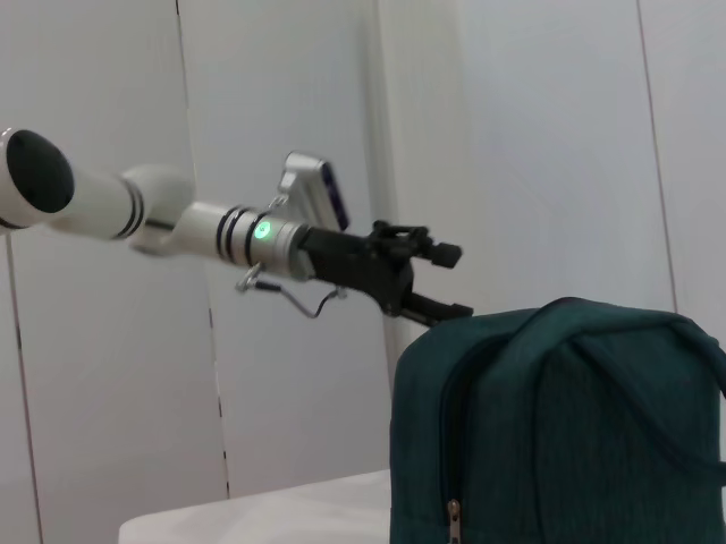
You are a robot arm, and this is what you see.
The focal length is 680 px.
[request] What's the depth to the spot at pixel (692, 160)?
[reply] 0.675 m
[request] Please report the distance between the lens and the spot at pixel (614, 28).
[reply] 0.751 m
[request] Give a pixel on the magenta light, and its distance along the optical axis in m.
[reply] not found
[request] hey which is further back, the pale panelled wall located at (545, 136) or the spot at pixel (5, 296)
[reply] the spot at pixel (5, 296)
